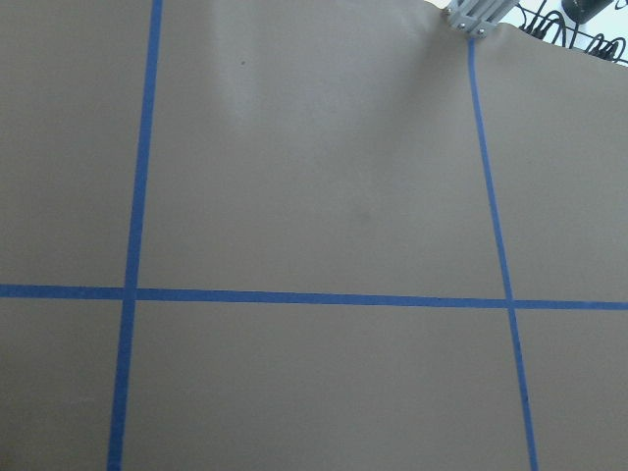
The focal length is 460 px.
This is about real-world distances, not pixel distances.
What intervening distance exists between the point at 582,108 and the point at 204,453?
0.678 meters

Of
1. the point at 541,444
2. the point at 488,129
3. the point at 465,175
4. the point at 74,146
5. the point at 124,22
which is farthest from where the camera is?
the point at 488,129

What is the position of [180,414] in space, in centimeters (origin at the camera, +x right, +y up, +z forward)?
(-10.7, -14.2, 36.5)

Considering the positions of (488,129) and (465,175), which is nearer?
(465,175)

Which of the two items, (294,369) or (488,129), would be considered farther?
(488,129)

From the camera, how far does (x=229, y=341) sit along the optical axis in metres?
0.395

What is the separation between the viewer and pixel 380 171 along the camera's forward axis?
50.5cm

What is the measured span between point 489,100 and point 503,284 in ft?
0.813

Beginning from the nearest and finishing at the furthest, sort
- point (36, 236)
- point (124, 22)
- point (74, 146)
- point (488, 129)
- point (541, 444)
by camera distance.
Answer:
point (36, 236), point (74, 146), point (124, 22), point (541, 444), point (488, 129)

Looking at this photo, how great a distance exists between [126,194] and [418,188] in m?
0.307

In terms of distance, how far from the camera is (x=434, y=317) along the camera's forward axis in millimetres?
476

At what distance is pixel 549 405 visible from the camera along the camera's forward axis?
0.496 metres

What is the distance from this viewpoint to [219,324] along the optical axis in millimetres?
396

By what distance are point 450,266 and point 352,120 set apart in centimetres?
19.6

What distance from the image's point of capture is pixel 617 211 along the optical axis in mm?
631

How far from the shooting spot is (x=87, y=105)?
41.0 cm

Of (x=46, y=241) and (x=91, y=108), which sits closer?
(x=46, y=241)

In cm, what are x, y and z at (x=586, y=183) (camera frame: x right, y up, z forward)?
(37.4, 7.3, 62.4)

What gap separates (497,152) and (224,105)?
34.6 centimetres

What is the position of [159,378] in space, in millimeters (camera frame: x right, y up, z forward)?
(-125, -114, 367)

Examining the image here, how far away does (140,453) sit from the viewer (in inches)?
13.69

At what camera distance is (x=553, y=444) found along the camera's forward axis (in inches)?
19.07

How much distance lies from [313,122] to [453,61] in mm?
238
